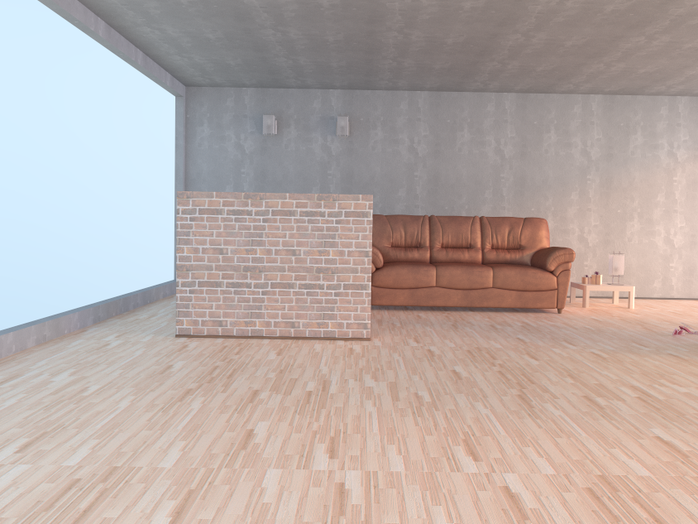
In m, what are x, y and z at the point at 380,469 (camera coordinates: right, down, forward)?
(0.11, 0.71, 2.52)

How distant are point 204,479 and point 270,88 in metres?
7.07

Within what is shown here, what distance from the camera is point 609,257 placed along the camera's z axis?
318 inches

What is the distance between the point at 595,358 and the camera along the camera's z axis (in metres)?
4.77

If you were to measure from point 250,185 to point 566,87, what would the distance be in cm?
391

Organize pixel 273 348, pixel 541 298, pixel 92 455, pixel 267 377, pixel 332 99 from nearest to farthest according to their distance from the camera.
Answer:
1. pixel 92 455
2. pixel 267 377
3. pixel 273 348
4. pixel 541 298
5. pixel 332 99

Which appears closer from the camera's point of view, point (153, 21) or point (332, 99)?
point (153, 21)

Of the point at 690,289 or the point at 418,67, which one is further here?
the point at 690,289

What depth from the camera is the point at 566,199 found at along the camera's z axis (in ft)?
29.2

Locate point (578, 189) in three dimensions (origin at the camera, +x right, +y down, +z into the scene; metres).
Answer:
(2.79, -0.89, 8.88)

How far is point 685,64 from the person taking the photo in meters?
7.11

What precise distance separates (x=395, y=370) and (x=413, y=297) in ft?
9.86

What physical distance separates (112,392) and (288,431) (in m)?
1.10

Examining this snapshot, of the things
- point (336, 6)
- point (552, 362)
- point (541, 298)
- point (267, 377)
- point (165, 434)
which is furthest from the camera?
point (541, 298)

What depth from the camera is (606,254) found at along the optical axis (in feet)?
29.3

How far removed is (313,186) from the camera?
8927mm

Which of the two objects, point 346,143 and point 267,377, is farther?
point 346,143

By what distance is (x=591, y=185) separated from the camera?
29.1 ft

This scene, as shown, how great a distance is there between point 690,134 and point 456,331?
4.89 metres

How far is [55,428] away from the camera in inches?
117

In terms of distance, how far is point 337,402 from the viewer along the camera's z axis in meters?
3.46

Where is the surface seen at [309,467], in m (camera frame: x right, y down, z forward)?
(-0.14, 0.71, 2.53)

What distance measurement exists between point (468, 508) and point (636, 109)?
7782 mm
